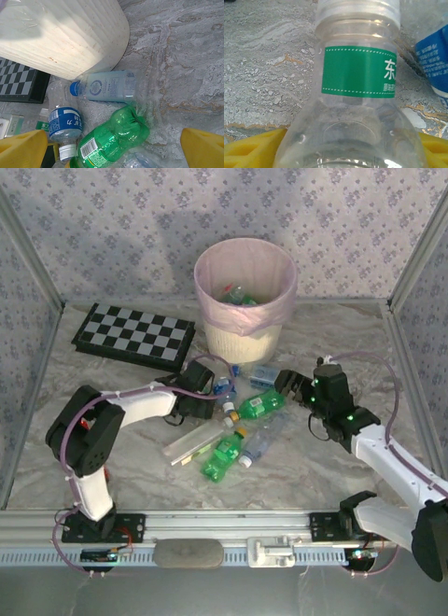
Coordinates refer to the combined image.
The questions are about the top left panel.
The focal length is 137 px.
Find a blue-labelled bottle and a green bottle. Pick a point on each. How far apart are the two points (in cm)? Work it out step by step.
Blue-labelled bottle: at (64, 126), depth ≈ 25.4 cm
Green bottle: at (112, 140), depth ≈ 19.6 cm
Gap across the image ≈ 8.9 cm
Depth gap = 25.4 - 19.6 = 5.8 cm
Straight-line distance = √(gap across the image² + depth gap²) = √(8.9² + 5.8²) = 10.6 cm
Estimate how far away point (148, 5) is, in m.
0.313
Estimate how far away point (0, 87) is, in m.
0.514
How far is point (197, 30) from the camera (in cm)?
23.5
